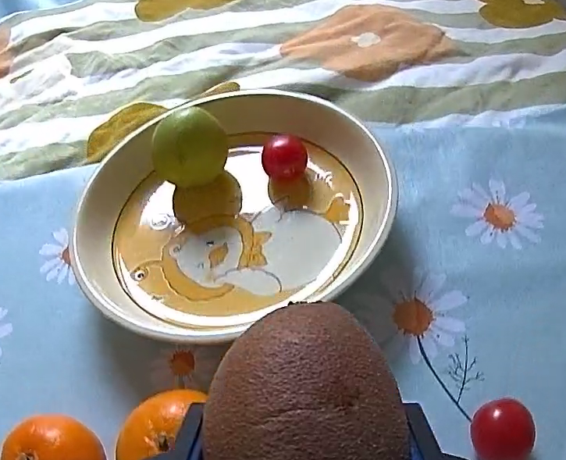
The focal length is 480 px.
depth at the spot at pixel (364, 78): 27 in
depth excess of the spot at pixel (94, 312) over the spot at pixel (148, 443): 4 in
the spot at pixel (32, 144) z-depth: 29 in
